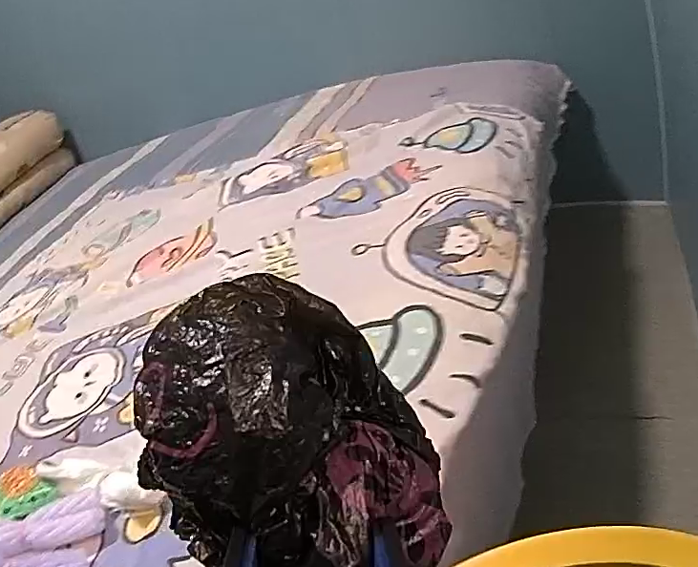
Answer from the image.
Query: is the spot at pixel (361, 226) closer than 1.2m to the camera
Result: yes
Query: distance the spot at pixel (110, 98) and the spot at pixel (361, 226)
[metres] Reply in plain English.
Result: The straight-line distance between the spot at pixel (110, 98) and the spot at pixel (361, 226) is 1.66m.
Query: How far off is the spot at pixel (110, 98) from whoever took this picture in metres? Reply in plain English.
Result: Relative to the camera, the spot at pixel (110, 98) sits at a depth of 2.01m.
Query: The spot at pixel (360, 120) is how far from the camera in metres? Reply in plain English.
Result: The picture puts the spot at pixel (360, 120) at a depth of 1.25m.
